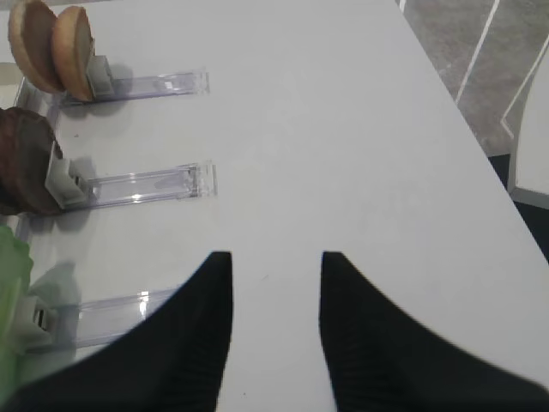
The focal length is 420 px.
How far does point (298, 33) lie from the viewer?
0.557 metres

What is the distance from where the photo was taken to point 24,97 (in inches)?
18.21

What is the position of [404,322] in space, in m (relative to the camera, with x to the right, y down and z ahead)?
(0.025, 0.025, 0.081)

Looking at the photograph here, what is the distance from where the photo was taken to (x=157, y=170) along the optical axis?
41.6cm

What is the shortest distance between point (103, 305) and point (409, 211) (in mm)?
274

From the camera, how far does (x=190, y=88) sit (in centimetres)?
49.0

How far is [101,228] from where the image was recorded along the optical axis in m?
0.376

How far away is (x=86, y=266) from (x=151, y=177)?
0.337ft

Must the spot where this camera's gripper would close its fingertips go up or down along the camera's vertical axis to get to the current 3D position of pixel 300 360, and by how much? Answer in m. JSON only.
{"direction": "down", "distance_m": 0.097}

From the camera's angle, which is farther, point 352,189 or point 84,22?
point 84,22

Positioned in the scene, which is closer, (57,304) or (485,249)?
(57,304)

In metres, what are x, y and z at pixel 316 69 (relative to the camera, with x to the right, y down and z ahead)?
(0.049, -0.150, 0.510)

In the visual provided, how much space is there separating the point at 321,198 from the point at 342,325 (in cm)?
30.5

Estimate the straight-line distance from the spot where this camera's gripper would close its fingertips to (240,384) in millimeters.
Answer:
208

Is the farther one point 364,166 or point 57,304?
point 364,166

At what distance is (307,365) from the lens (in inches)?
12.03

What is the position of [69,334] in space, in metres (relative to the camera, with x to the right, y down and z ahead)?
(-0.157, 0.107, 0.319)

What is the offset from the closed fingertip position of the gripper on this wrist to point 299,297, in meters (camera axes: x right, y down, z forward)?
(0.019, 0.059, 0.214)

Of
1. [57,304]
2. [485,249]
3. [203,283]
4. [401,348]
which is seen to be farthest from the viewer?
[485,249]

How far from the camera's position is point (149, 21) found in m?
0.574

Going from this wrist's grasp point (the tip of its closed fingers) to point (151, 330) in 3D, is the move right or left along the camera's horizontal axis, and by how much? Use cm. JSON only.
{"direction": "left", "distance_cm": 2.3}

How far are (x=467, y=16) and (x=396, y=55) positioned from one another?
69.96 inches

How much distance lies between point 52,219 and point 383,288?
29.7cm

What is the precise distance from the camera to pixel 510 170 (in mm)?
513

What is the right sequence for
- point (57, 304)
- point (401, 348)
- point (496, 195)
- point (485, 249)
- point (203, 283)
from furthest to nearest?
point (496, 195), point (485, 249), point (57, 304), point (203, 283), point (401, 348)

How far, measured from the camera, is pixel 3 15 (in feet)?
1.908

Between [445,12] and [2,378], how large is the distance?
222.5 cm
